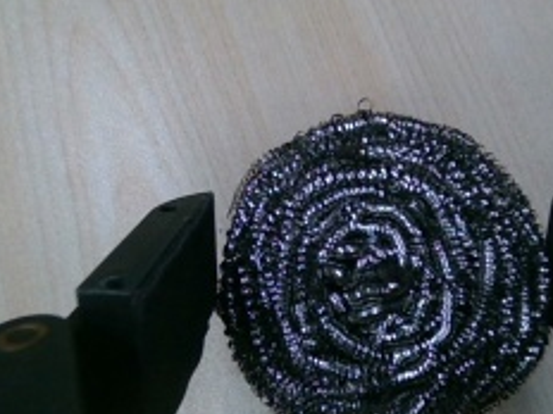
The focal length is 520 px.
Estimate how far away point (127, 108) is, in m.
0.130
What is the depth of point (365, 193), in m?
0.081
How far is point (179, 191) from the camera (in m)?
0.126
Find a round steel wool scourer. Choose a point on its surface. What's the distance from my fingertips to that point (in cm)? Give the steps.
Where the fingertips would meet: pixel (369, 217), depth ≈ 11.2 cm
Round steel wool scourer: pixel (382, 298), depth ≈ 7.9 cm
Forward = object depth − fingertip depth = 7.9 − 11.2 = -3.3 cm
Right of the fingertips ≈ 0.0 cm
Down from the fingertips ≈ 1.1 cm
Straight-line distance = √(forward² + right² + down²) = √((-3.3)² + 0.0² + 1.1²) = 3.5 cm
